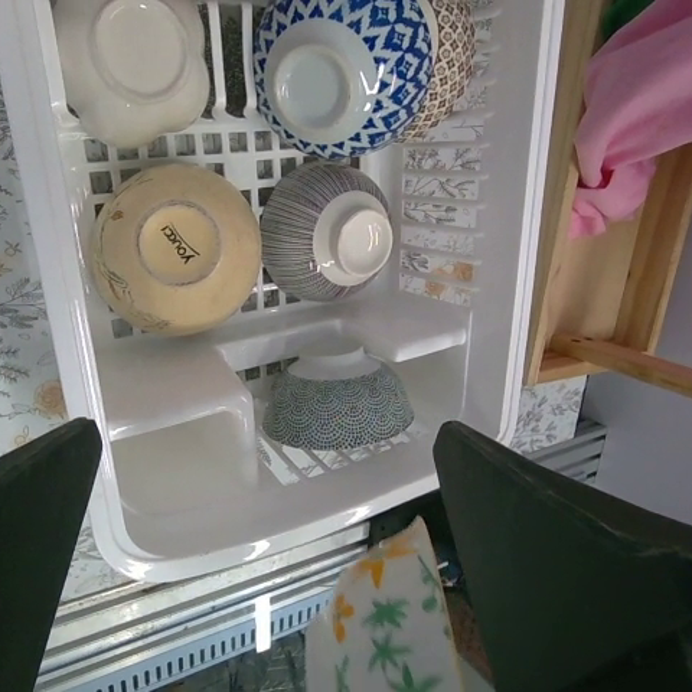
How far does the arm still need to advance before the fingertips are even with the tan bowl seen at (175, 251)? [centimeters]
16.8

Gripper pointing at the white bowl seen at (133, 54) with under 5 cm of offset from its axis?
no

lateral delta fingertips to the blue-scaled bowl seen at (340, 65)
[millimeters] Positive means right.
38

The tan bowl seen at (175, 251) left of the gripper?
yes

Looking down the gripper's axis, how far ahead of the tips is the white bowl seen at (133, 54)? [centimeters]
23.2

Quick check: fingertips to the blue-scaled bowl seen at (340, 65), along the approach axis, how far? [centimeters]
23.7

